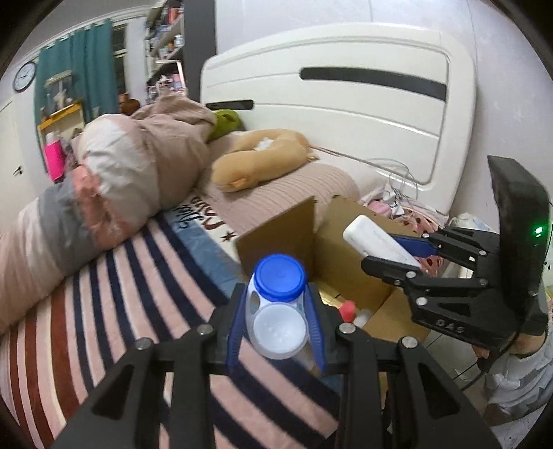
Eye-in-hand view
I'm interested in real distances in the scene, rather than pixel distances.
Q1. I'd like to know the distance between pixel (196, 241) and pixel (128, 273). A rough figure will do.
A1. 0.20 meters

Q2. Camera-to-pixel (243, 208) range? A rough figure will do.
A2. 0.50 meters

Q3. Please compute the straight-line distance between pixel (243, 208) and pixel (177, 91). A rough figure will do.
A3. 1.74 meters

